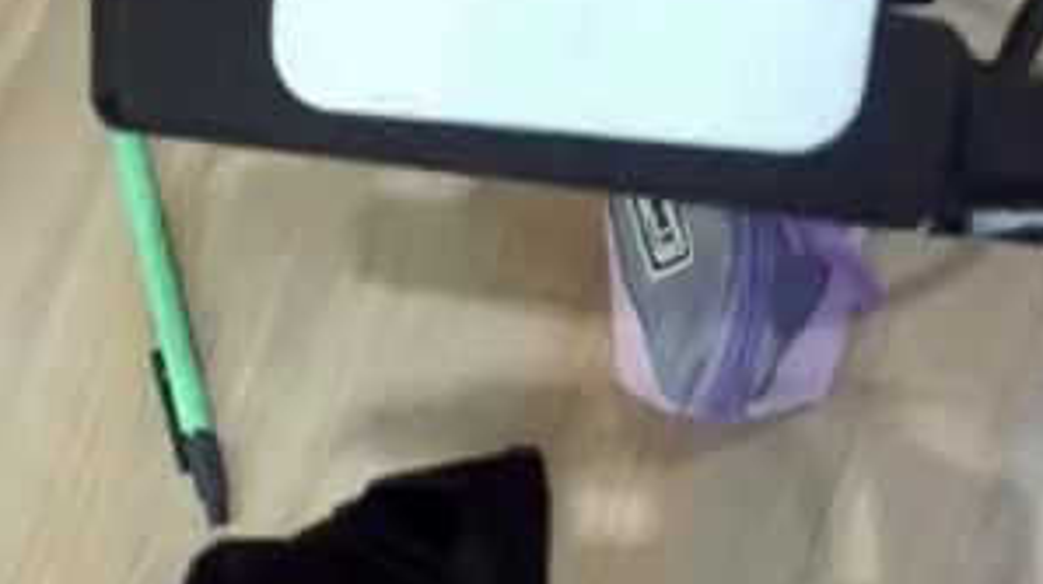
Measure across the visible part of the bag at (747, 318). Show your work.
True span ≈ 7.4 cm
Opposite edges: (614, 300), (846, 333)
Span in the image = √((846 − 614)² + (333 − 300)²) = 234 px
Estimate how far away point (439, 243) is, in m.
0.438
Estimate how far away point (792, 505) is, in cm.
42.2
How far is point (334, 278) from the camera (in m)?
0.440
